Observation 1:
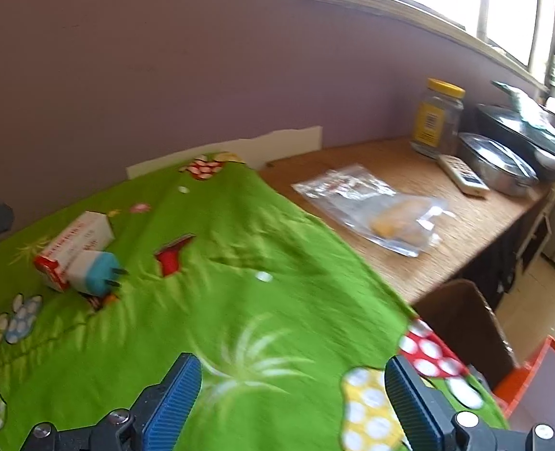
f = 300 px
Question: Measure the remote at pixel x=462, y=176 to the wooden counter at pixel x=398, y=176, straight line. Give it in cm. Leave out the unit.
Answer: 12.3

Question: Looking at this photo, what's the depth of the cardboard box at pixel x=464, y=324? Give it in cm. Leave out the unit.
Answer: 41.6

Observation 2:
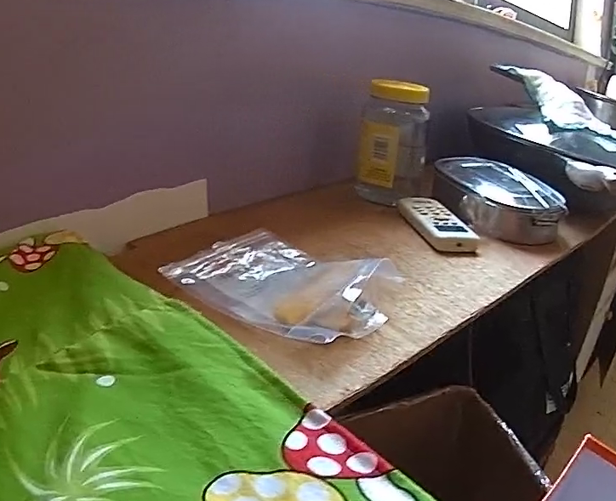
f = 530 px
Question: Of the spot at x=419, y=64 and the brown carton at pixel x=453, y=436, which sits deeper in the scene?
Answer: spot at x=419, y=64

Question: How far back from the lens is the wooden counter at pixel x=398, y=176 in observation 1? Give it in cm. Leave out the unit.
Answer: 43.9

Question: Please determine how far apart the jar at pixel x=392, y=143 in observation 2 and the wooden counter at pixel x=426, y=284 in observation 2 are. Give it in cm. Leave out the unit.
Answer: 21.4

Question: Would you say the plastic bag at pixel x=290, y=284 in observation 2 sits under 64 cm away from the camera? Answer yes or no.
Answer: yes

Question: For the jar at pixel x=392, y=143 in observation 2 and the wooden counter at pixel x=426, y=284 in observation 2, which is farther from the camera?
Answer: jar

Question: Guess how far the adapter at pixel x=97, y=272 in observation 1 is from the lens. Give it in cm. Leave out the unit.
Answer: 19.3

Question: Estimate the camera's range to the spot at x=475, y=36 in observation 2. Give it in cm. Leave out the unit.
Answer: 86.7

